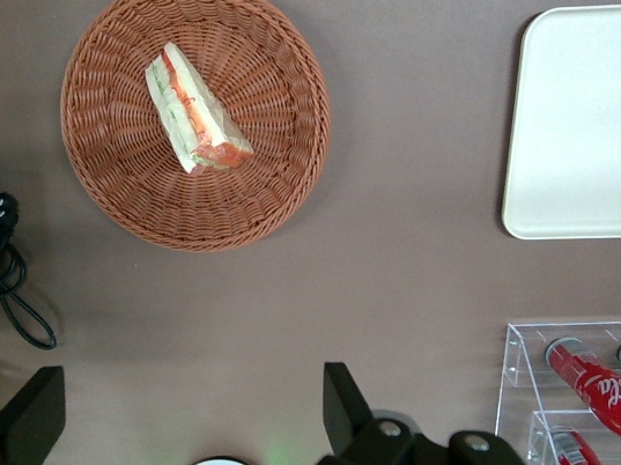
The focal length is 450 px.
Is the basket small enough across to fit a 10 centimeters opening? Return JSON.

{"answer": false}

Work out which of the basket and the sandwich is closer to the camera. Return JSON.

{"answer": "sandwich"}

